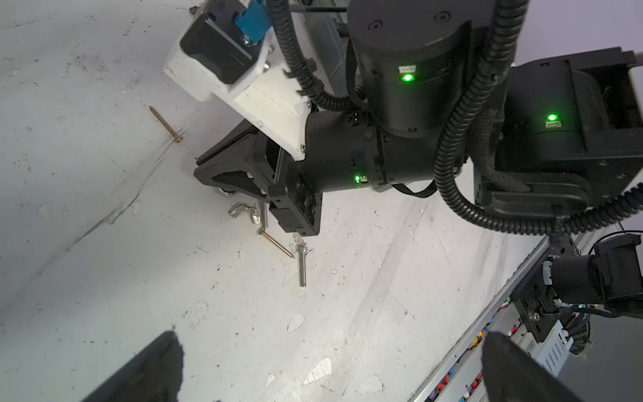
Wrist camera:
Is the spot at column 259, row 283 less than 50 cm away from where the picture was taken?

Yep.

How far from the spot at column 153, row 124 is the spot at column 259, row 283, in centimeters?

~16.2 cm

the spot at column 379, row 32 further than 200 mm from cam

Nope.

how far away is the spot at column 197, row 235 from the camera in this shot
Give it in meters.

0.268 m.

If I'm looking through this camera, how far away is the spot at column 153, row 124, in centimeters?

The spot at column 153, row 124 sits about 27.2 cm away.

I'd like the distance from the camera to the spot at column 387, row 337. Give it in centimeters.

That's 32.1 cm.

